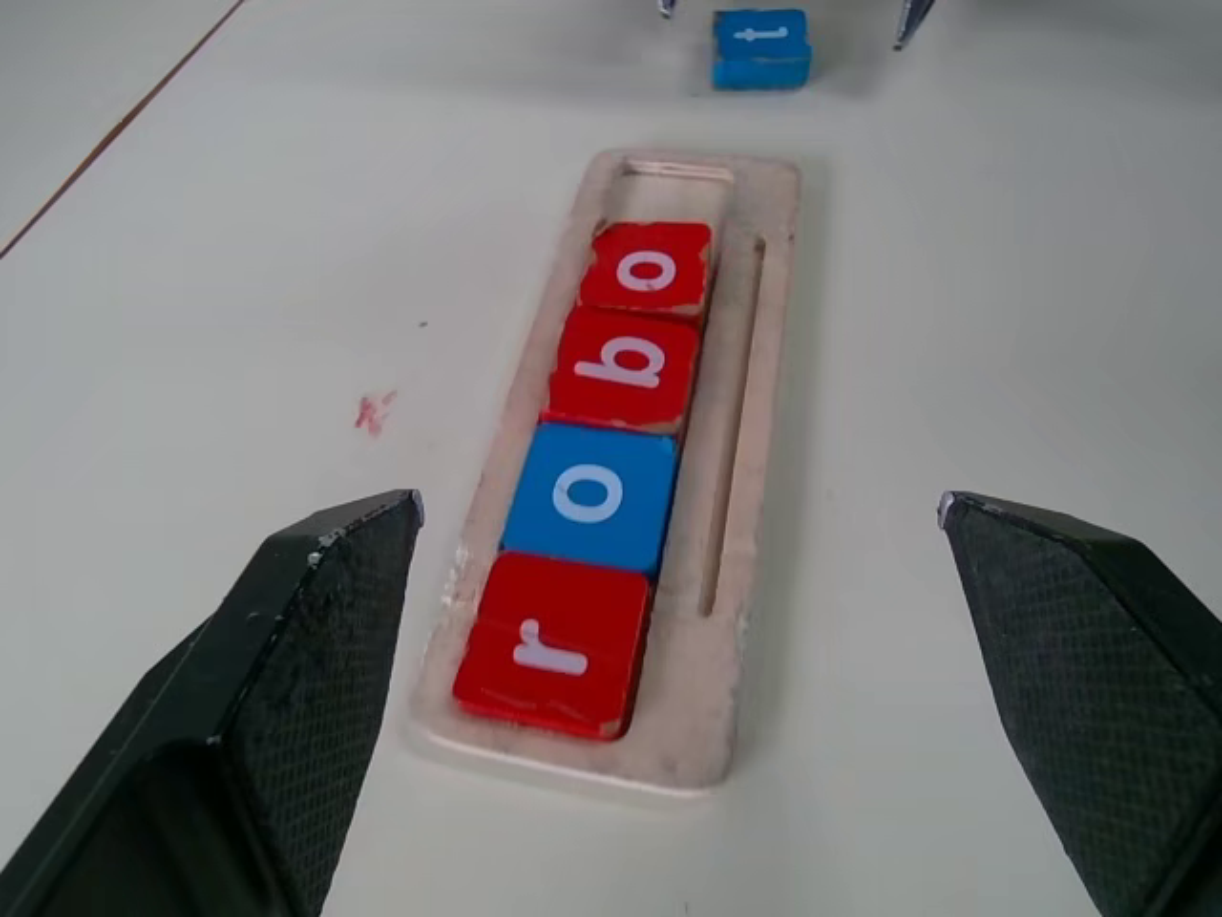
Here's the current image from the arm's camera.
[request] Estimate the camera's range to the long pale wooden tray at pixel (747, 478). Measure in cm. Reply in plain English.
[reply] The depth of the long pale wooden tray at pixel (747, 478) is 15.9 centimetres.
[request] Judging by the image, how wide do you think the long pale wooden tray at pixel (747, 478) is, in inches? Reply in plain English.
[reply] From the image, the width of the long pale wooden tray at pixel (747, 478) is estimated at 2.3 inches.
